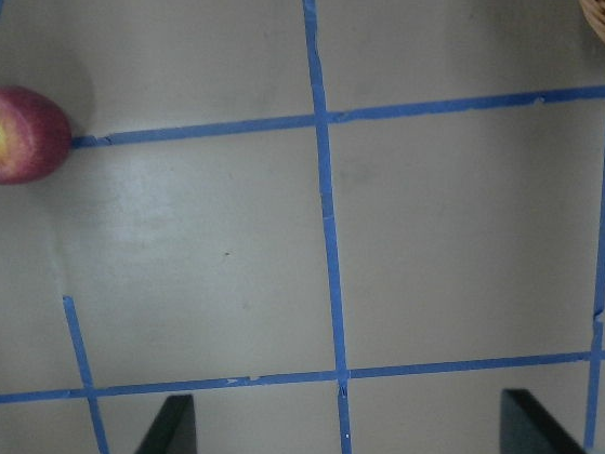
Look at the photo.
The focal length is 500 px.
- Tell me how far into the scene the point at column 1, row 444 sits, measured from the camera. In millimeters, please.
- 517 millimeters
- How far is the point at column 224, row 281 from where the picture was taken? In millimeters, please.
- 456 millimeters
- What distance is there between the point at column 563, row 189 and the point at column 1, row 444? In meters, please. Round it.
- 0.59 meters
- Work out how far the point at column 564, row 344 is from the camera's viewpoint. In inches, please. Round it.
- 18 inches
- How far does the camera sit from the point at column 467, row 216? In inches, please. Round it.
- 17 inches
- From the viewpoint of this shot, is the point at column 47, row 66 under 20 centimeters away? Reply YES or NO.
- NO
